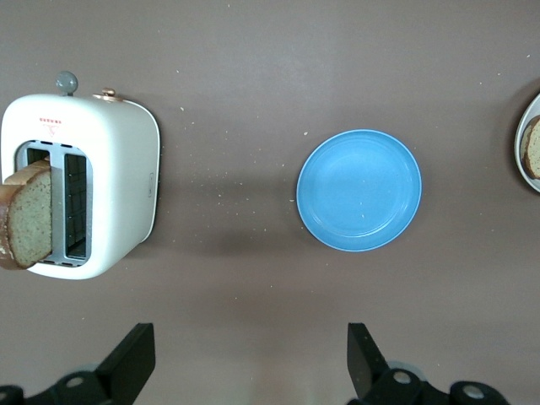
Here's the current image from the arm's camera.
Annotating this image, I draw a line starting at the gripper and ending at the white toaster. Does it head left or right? left
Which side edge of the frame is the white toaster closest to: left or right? left
